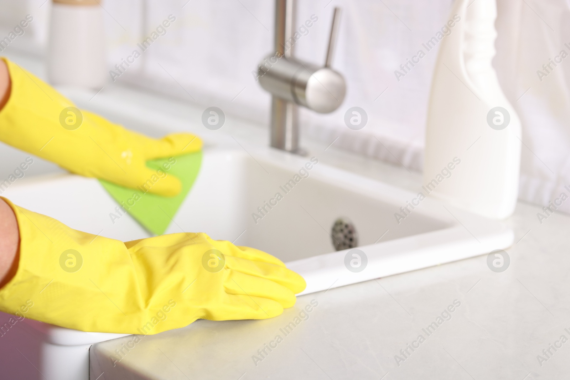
For the faucet lever handle, the width is 0.01 meters.
Along the camera's viewing axis, the green cleaning rag is 1.25 meters out.
Straight-line distance, the faucet lever handle at (x=333, y=37) to the green cleaning rag at (x=153, y=203): 0.32 meters.
